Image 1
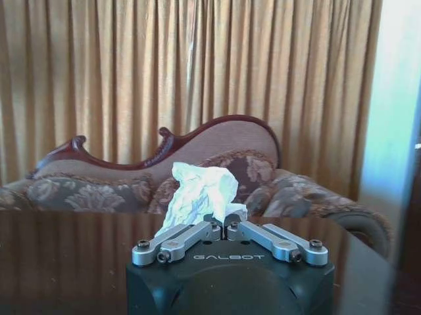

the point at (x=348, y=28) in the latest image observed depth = 2.27m.
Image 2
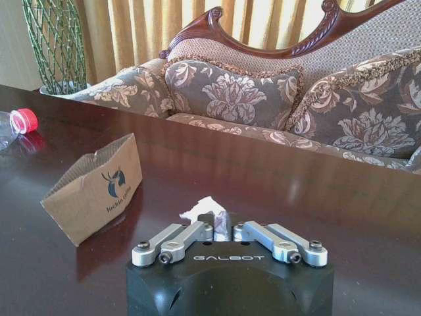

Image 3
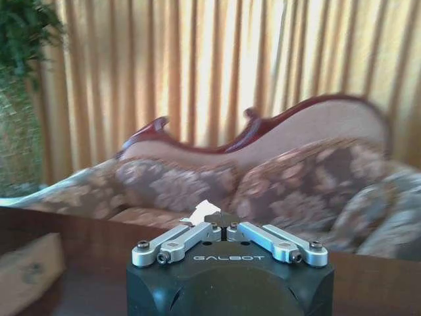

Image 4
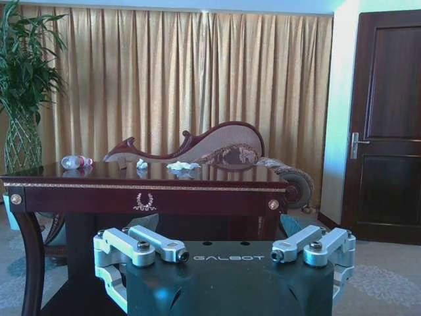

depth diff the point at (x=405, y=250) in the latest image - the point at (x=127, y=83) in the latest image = -0.90m.
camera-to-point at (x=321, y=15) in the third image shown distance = 1.85m.
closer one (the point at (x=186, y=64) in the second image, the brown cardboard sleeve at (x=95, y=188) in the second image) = The brown cardboard sleeve at (x=95, y=188) in the second image.
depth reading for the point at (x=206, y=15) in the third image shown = 1.95m.
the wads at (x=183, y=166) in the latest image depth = 1.26m.
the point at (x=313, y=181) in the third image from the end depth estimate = 0.30m.
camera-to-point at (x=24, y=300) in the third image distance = 0.30m.
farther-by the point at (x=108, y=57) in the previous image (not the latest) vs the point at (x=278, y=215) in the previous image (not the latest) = 0.87m.
